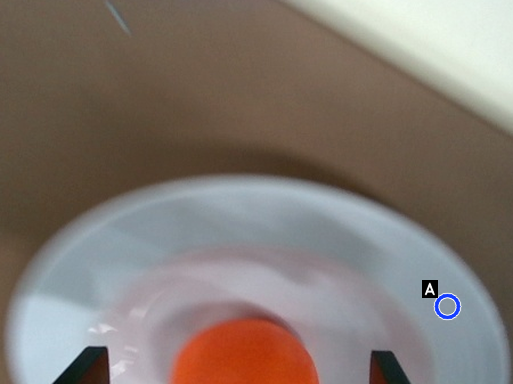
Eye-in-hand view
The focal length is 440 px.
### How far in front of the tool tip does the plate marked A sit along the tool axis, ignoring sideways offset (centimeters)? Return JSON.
{"estimate_cm": 2.4}

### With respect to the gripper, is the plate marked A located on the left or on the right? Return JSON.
{"estimate": "right"}

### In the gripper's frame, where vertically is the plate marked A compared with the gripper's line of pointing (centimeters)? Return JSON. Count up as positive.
{"up_cm": 1.9}

